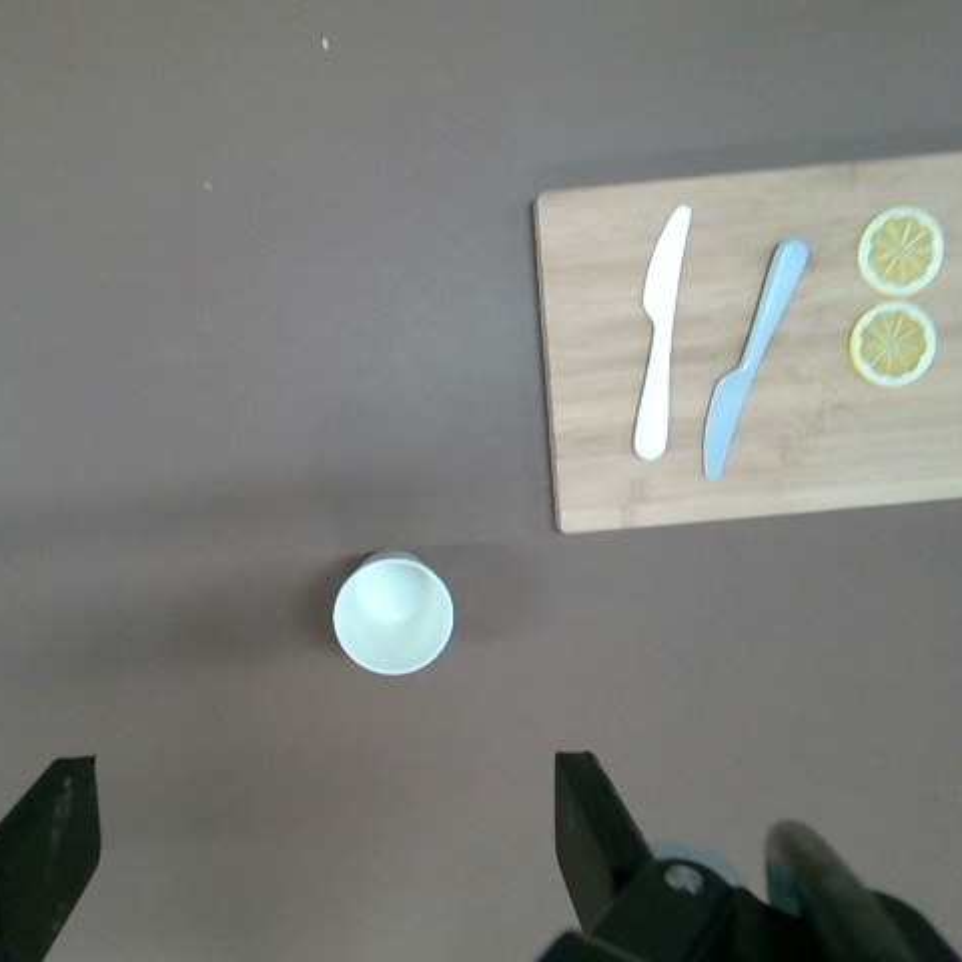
**fingertips to the cup, forward component along the tool axis only?
A. 15.4 inches
B. 10.2 inches**
A

**Should the end effector go left or right so it's aligned with the cup?
A. left
B. right**
B

